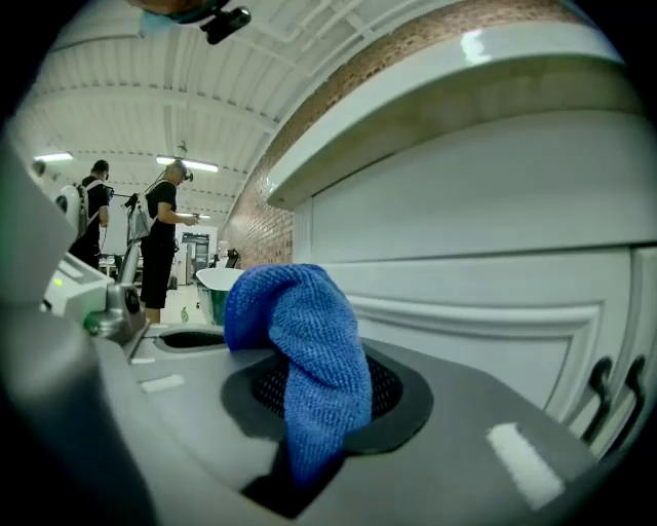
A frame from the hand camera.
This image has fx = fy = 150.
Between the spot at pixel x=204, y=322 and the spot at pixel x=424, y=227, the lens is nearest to the spot at pixel x=424, y=227.
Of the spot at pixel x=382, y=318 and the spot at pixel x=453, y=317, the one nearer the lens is the spot at pixel x=453, y=317.
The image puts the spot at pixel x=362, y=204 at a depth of 145 mm.
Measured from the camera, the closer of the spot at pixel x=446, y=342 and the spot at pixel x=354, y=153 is the spot at pixel x=446, y=342.
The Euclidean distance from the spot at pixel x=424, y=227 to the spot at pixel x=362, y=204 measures 64 mm.
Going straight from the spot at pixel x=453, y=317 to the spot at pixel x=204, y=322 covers 2462 mm.
